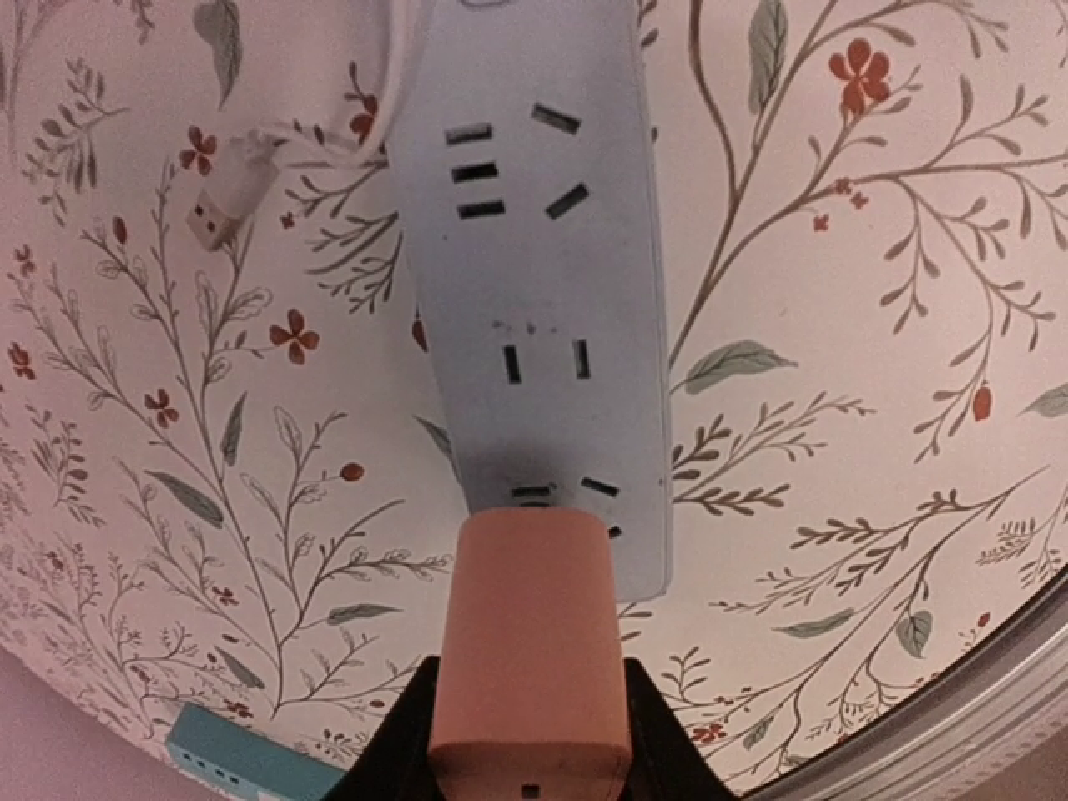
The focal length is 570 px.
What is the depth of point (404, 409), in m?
0.144
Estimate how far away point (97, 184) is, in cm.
12.3
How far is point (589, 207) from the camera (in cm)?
8.8
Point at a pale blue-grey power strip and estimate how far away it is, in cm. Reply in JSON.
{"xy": [209, 746], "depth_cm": 24.3}
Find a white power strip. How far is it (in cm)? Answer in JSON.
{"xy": [521, 142], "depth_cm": 8.5}
